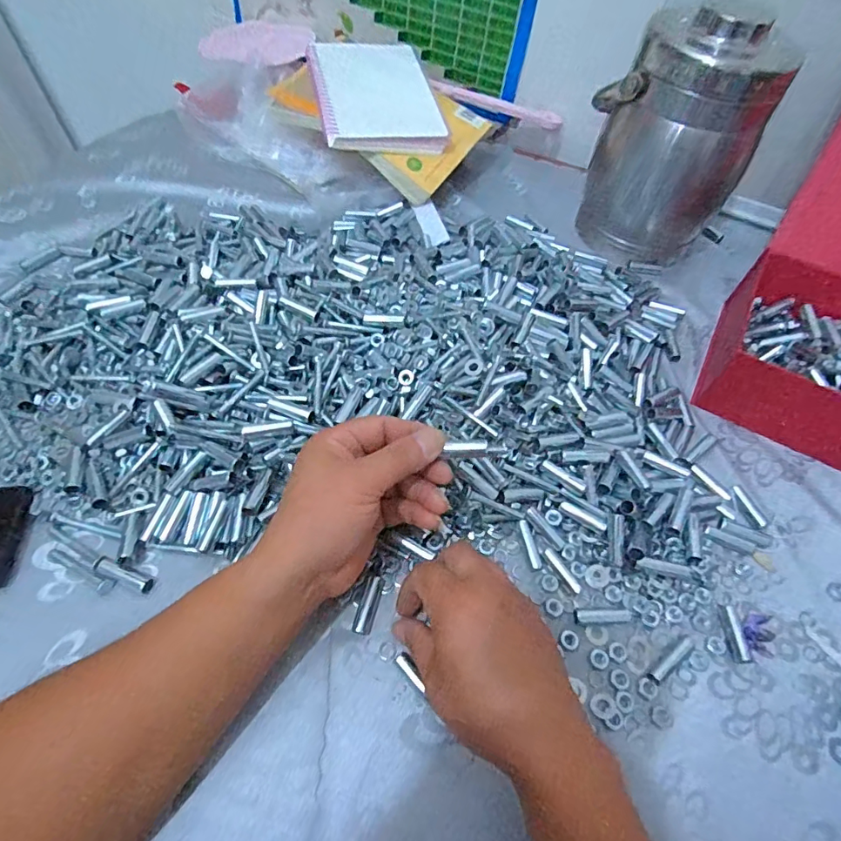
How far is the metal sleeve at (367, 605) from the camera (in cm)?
35.6
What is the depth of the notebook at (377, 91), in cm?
63.3
